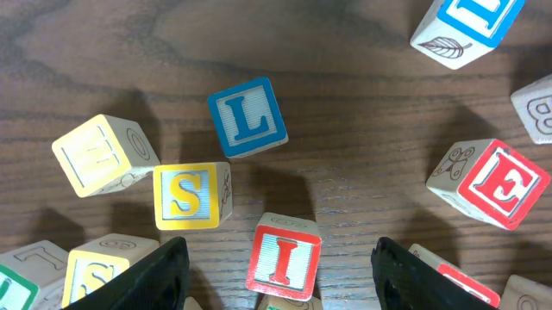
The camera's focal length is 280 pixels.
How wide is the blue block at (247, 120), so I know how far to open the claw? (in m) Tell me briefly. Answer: Roughly 0.030 m.
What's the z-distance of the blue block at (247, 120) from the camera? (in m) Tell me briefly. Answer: About 0.127 m.
